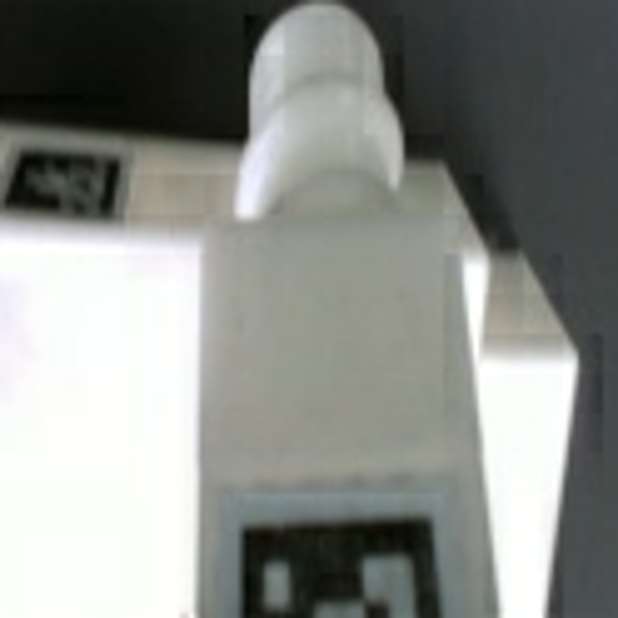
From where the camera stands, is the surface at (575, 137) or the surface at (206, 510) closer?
the surface at (206, 510)

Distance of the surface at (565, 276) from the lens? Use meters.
about 0.193 m

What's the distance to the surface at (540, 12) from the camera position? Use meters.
about 0.176 m

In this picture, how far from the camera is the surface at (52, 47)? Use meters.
about 0.164 m

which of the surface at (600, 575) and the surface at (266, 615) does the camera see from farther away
the surface at (600, 575)

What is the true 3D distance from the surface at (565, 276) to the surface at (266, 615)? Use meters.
about 0.137 m

